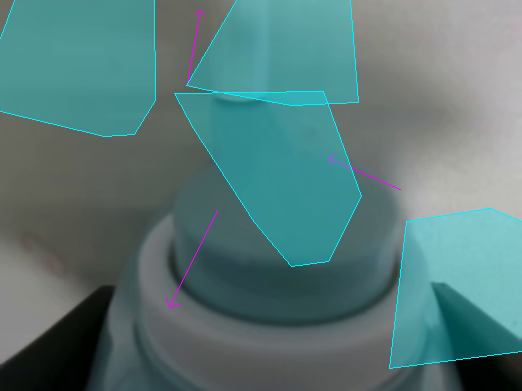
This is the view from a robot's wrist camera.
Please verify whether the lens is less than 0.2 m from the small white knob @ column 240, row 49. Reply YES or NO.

YES

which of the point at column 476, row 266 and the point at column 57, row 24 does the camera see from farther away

point at column 476, row 266

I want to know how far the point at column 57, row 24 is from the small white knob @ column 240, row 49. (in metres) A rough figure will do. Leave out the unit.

0.04

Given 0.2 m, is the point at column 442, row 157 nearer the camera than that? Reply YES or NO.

YES

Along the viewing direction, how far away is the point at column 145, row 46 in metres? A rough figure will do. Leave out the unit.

0.11

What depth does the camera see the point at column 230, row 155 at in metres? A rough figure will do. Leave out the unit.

0.12

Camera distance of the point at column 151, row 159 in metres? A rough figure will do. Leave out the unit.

0.12

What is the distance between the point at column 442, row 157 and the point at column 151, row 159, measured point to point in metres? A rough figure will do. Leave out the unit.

0.07

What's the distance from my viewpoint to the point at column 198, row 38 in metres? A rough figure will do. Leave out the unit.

0.10

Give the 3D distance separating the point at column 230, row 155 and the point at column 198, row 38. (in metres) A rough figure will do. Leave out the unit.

0.03

